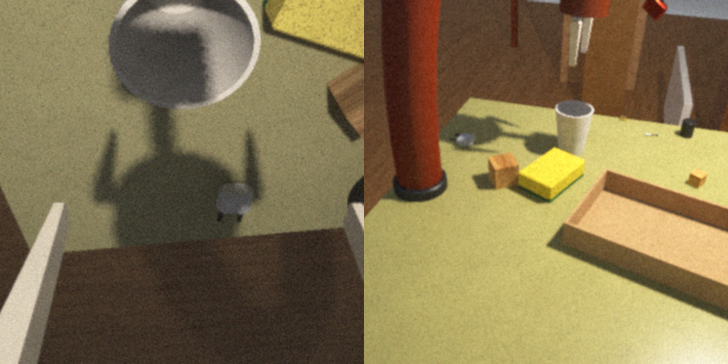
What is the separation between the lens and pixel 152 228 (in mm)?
446

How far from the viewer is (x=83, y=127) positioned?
34.7cm

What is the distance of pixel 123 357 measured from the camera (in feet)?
8.101

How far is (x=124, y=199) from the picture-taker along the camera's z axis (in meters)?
0.413

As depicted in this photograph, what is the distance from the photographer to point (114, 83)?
317mm

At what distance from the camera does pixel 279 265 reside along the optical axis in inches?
75.84
